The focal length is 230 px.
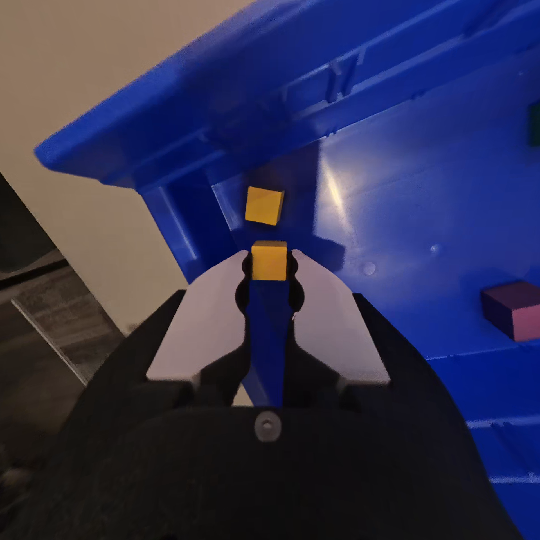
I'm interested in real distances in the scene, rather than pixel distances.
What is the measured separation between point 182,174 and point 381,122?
4.47 inches

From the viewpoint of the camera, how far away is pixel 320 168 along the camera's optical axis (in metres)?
0.142

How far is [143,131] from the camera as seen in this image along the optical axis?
6.5 centimetres

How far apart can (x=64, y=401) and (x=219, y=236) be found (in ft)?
7.756

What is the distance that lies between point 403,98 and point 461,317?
15.0 cm

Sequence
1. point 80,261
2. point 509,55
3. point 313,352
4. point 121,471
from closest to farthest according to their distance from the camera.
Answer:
point 121,471
point 313,352
point 509,55
point 80,261

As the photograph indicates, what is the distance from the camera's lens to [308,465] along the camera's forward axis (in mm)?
44

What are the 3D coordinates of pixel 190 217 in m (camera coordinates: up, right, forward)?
(0.029, -0.044, 0.126)

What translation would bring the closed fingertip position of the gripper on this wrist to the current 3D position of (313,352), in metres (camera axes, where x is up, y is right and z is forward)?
(-0.035, 0.013, -0.074)

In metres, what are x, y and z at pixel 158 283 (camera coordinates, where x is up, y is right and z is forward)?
(-0.011, -0.097, 0.198)

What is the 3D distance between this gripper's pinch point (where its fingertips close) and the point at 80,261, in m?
0.178

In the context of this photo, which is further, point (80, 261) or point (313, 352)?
point (80, 261)

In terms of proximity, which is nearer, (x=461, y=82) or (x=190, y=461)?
(x=190, y=461)

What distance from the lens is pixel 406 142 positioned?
0.131m

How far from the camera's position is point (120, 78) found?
142mm

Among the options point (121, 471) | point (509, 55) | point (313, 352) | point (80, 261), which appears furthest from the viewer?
point (80, 261)

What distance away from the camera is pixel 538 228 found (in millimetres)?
137

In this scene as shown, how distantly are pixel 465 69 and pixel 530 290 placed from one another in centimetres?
13.1

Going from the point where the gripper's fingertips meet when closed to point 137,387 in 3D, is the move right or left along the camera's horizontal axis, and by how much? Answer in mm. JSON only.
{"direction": "left", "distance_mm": 35}

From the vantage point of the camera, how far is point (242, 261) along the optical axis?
0.113 meters

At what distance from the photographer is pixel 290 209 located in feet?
0.509

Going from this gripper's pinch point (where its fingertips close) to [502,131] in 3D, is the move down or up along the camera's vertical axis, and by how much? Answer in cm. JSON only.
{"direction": "up", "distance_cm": 6.5}

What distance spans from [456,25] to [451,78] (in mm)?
59

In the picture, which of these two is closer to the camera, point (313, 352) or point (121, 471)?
point (121, 471)

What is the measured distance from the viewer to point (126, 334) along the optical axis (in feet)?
0.748

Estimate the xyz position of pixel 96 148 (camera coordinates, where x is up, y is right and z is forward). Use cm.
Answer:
(3.5, -5.0, 6.5)

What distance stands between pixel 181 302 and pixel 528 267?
209 mm
